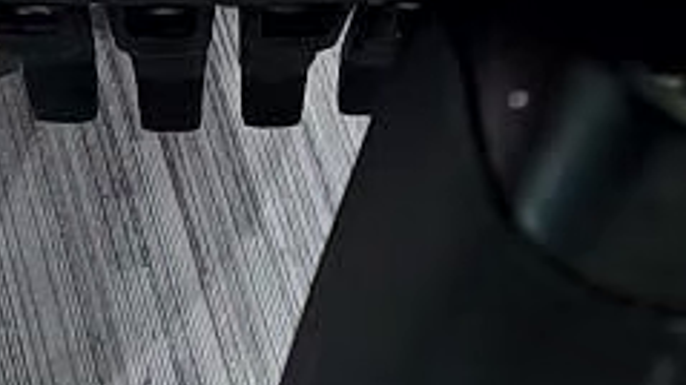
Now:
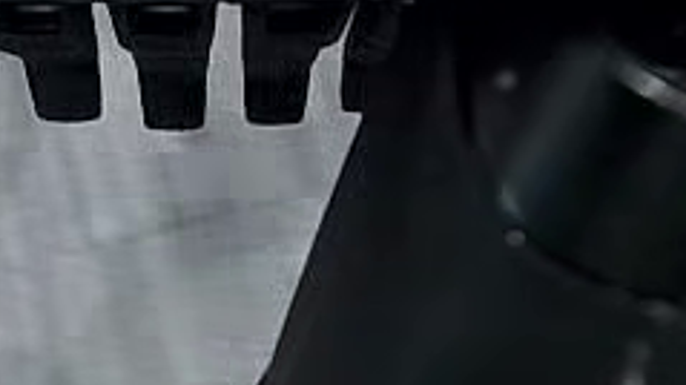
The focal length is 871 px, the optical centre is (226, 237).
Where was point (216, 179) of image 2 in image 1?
hidden
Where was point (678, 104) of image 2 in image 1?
on the gripper
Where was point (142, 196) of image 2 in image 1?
hidden
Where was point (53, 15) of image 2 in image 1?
on the gripper
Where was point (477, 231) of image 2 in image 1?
on the gripper
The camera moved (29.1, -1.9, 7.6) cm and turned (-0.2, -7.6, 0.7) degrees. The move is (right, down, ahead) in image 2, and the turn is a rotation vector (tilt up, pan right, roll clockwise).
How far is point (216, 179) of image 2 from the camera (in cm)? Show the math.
Match in image 1: hidden, so can't triangulate
Depth by eye ≈ 65.7 cm
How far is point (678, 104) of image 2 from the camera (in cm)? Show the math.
Match in image 1: it moves with the camera, so can't triangulate
Depth by eye ≈ 4.2 cm
